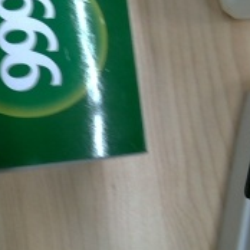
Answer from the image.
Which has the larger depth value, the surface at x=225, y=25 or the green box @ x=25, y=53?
surface at x=225, y=25
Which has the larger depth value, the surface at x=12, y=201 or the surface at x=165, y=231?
surface at x=165, y=231
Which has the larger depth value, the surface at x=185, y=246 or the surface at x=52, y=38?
surface at x=185, y=246
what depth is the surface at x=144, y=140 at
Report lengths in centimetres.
10.9
